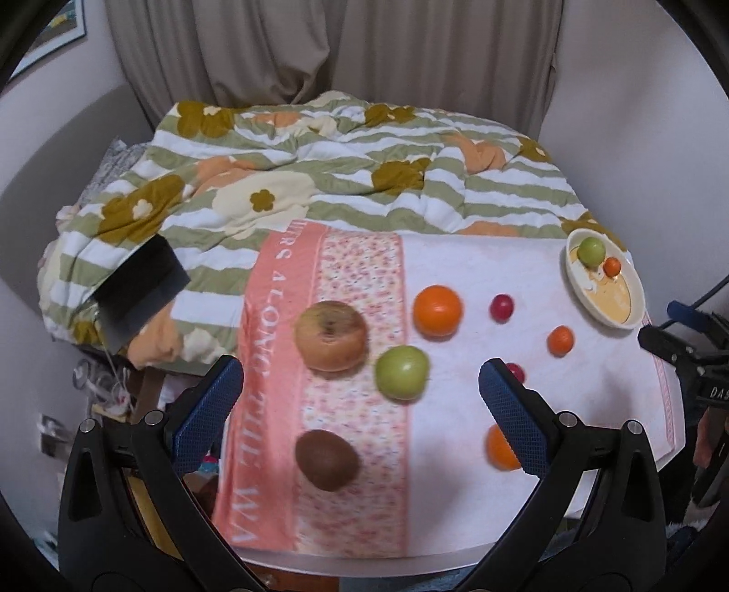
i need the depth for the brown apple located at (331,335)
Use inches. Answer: about 10 in
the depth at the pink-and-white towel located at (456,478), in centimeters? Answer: about 22 cm
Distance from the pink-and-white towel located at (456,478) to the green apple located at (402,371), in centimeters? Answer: about 13 cm
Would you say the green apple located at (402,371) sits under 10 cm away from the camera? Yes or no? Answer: no
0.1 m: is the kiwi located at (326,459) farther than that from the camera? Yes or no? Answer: yes
